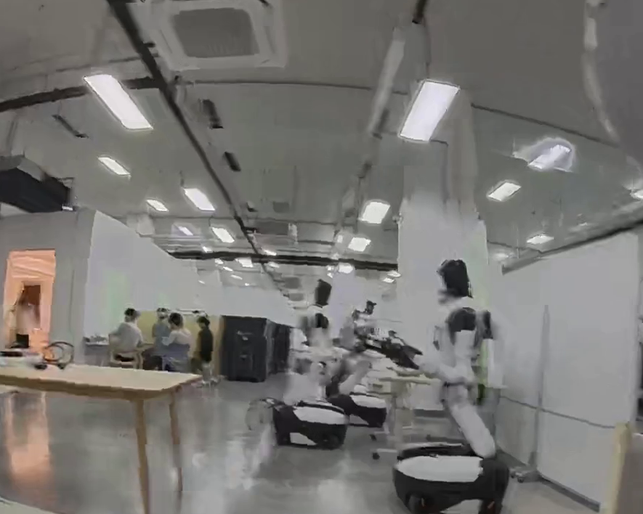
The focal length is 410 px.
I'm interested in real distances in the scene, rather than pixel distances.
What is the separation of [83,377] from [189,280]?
7.791 m

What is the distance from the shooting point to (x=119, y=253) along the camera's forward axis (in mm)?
7317

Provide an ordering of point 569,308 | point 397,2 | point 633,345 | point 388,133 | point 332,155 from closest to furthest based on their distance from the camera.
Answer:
point 633,345 → point 569,308 → point 397,2 → point 388,133 → point 332,155

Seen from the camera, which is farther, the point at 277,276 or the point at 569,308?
the point at 277,276

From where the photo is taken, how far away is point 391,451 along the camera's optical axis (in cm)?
328.7

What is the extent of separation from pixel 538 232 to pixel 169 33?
28.426 feet

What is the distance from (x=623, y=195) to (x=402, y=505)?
859.0 centimetres

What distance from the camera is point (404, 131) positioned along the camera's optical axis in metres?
4.639

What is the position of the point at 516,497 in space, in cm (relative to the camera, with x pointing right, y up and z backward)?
(138.6, -158.0, -228.7)

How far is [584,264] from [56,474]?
397.6 centimetres

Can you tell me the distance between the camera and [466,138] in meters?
6.266

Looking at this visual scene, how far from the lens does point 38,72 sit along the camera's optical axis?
546.6 centimetres

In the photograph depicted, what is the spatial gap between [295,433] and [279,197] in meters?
6.934

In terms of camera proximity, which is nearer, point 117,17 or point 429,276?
point 117,17

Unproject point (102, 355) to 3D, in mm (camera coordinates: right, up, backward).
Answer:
(-3759, -1537, -6244)

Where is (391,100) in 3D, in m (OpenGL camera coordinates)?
(1.168, 2.664, -6.675)

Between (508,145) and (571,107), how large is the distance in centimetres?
149.3

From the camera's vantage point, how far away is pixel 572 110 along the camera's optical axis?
6033 millimetres

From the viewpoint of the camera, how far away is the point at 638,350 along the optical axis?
1953mm

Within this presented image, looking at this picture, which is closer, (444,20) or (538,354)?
(538,354)

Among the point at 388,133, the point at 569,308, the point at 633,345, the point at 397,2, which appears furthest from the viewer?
the point at 388,133

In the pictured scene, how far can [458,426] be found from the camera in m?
2.253

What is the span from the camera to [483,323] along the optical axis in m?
2.252
